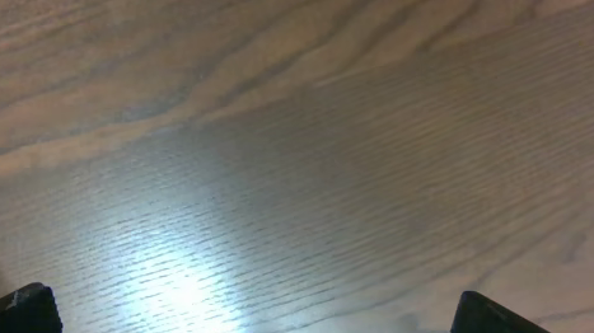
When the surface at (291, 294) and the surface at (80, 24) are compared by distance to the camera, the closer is the surface at (80, 24).
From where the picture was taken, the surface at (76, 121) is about 23.8 centimetres away.
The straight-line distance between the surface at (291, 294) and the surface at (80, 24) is 22.2 centimetres.
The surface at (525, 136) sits 29.4 centimetres from the camera.
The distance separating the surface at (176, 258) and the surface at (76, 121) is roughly 11.0 centimetres.
